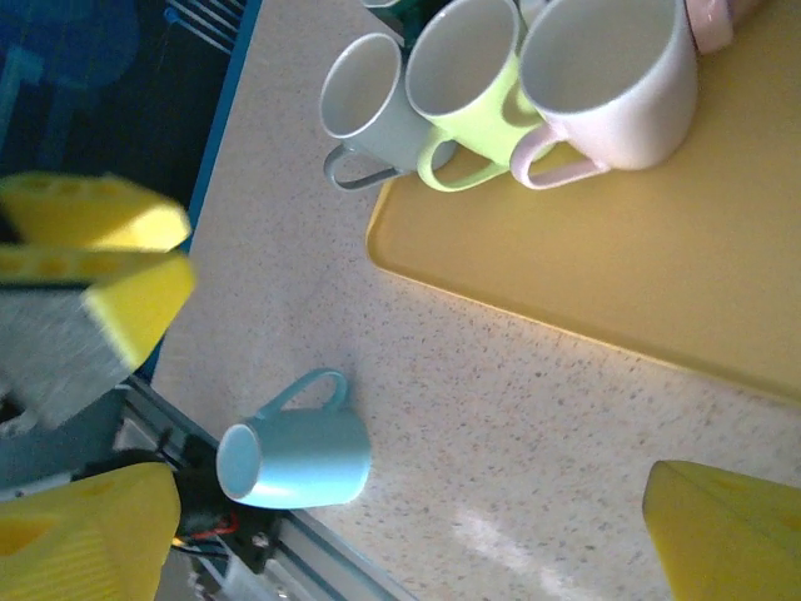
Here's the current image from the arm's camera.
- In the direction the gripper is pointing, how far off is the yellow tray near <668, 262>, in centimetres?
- The yellow tray near <668, 262> is 21.0 centimetres ahead.
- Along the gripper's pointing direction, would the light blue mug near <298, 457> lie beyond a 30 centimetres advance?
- No.
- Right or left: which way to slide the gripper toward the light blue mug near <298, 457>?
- That's left.
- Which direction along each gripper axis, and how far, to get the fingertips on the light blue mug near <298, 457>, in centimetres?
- Move the gripper 8.0 centimetres to the left, 19.3 centimetres down and 21.0 centimetres forward.
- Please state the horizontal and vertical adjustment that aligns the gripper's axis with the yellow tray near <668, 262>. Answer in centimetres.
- The in-plane displacement from the gripper axis to the yellow tray near <668, 262> amounts to 16.0 centimetres to the right and 3.5 centimetres down.
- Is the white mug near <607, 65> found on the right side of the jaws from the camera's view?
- Yes.
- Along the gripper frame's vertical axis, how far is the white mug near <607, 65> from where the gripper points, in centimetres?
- The gripper's vertical error to the white mug near <607, 65>, expressed in its own frame, is 7.2 centimetres up.
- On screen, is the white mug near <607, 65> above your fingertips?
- Yes.
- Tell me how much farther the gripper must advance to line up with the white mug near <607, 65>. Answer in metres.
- About 0.217 metres along the axis.
